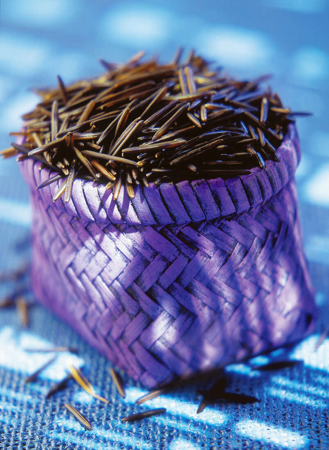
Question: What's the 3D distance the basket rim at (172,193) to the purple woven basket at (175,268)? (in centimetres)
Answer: 1.9 centimetres

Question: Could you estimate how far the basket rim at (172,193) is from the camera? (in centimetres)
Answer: 12.8 centimetres

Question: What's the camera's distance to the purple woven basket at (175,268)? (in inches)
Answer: 5.4 inches

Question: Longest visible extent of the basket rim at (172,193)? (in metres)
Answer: 0.055 metres

